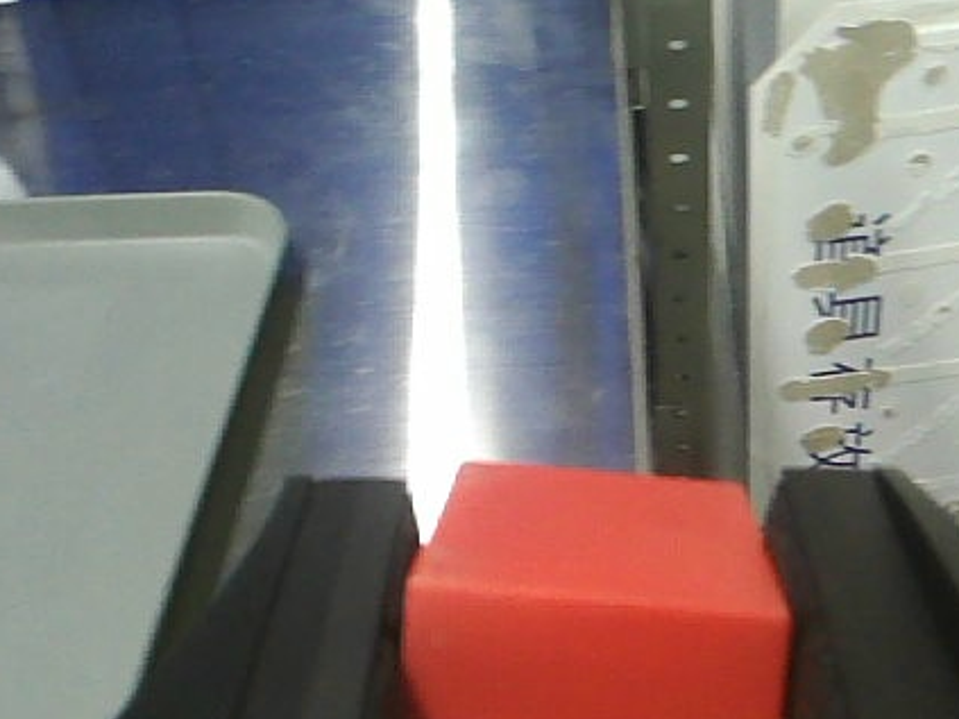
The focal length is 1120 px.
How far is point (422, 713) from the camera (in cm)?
9.7
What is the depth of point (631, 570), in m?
0.102
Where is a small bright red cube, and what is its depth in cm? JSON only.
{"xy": [595, 645], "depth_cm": 9.6}
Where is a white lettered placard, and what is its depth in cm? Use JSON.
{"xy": [953, 241], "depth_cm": 96.0}
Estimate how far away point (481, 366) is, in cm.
38.1
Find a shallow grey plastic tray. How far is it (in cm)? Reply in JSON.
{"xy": [48, 420], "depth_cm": 36.8}
